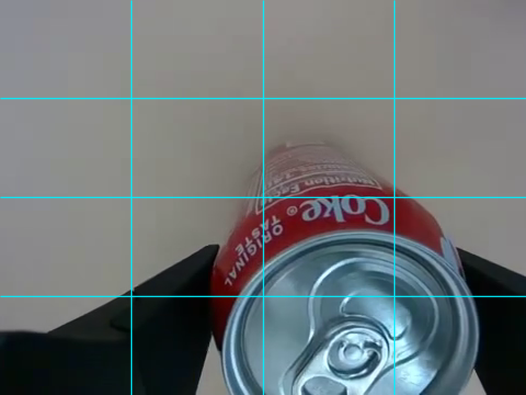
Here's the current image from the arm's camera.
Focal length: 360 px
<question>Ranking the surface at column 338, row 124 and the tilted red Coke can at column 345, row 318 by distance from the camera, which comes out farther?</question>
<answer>The surface at column 338, row 124.</answer>
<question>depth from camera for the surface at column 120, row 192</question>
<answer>176mm.</answer>
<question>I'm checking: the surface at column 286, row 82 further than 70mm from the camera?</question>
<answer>Yes.</answer>
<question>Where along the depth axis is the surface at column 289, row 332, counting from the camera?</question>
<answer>74mm.</answer>
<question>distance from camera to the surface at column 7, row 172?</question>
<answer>169mm.</answer>
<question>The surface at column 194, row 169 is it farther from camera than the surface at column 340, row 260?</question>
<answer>Yes.</answer>
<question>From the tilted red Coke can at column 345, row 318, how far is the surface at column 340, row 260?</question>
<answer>13mm.</answer>
